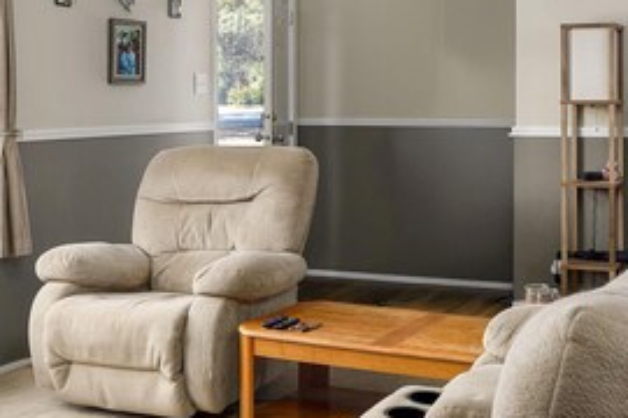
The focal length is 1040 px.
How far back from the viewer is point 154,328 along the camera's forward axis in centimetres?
390

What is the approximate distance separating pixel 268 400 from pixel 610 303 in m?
2.98

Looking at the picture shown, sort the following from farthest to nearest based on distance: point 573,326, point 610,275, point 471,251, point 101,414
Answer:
1. point 471,251
2. point 610,275
3. point 101,414
4. point 573,326

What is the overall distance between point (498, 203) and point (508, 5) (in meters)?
1.25

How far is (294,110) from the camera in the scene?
23.1 ft

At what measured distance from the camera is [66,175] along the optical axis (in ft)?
16.7

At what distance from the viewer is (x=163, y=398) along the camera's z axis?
394 centimetres

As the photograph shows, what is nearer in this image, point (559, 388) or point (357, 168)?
point (559, 388)

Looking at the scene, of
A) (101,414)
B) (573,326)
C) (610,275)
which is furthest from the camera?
(610,275)

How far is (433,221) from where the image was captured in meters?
6.72

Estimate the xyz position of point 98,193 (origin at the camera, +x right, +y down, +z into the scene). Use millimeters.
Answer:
(-1080, -84, 5323)

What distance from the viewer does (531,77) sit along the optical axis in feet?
17.4

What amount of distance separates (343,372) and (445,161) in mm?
2392

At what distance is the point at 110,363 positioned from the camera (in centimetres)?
400

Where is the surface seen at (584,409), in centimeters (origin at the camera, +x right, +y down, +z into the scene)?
(34, 25, 132)

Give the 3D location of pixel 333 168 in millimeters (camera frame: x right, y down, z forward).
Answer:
(137, -280, 7019)

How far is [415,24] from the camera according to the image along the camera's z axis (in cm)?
669

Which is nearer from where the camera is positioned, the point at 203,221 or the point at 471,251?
the point at 203,221

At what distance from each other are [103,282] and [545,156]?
2351mm

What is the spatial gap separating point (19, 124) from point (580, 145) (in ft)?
8.94

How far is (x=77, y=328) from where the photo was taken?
159 inches

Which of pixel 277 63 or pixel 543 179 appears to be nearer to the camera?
pixel 543 179

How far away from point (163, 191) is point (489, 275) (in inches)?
105
